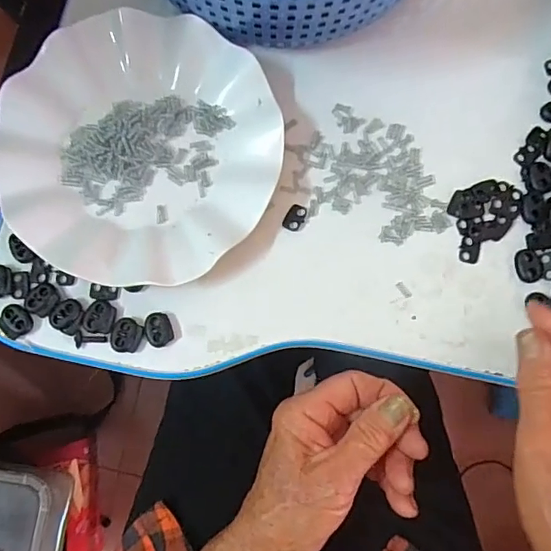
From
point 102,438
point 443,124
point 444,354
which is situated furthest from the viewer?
point 102,438

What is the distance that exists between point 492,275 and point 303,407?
5.87 inches

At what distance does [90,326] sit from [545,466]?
0.850ft

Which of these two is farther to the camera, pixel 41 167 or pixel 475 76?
pixel 475 76

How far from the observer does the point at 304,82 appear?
1.149 feet

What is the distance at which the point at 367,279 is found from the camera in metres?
0.324

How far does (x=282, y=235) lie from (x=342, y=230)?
1.56 inches

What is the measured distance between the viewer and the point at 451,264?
0.328 meters

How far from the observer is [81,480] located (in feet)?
2.632

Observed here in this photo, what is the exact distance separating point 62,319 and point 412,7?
325mm

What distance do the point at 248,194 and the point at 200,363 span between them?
0.367 ft

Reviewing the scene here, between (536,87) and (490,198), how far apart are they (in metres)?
0.090

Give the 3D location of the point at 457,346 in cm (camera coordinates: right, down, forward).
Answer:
(11.3, 4.4, 31.6)

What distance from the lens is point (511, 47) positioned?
36.5 centimetres

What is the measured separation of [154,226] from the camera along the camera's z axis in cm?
32.0

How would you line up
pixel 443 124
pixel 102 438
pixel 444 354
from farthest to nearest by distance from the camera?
pixel 102 438
pixel 443 124
pixel 444 354

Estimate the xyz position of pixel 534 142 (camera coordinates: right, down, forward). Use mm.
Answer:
(173, -89, 345)

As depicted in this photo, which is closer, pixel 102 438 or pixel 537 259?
pixel 537 259

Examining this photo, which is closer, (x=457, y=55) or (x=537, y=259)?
(x=537, y=259)

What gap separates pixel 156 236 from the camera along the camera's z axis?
31.6 centimetres

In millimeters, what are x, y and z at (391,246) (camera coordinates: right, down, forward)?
(75, -18, 328)

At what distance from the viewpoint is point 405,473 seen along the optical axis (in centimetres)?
28.3

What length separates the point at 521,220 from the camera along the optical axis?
1.092 ft
